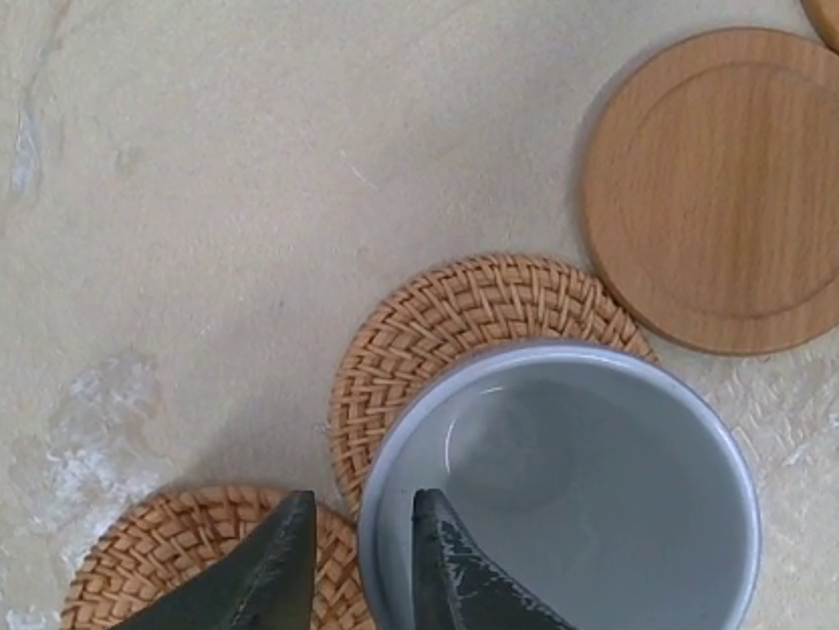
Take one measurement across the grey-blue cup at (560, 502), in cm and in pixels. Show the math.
Actual size ≈ 6.5 cm
Opposite edges: (365, 506), (756, 499)
Size in the image = √((756 − 365)² + (506 − 499)²) = 391 px
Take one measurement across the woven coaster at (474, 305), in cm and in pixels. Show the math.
Actual size ≈ 8.6 cm
Opposite edges: (329, 423), (601, 286)
Size in the image = √((601 − 329)² + (423 − 286)²) = 305 px
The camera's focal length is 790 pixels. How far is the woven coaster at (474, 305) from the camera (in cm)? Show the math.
Distance from the camera = focal length × actual size ÷ size in the image = 790 × 8.6 ÷ 305 = 22.3 cm
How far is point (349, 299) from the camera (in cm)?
22.6
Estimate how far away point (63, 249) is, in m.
0.23
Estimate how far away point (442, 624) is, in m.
0.09
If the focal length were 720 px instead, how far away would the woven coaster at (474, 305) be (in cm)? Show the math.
Distance from the camera = focal length × actual size ÷ size in the image = 720 × 8.6 ÷ 305 = 20.3 cm
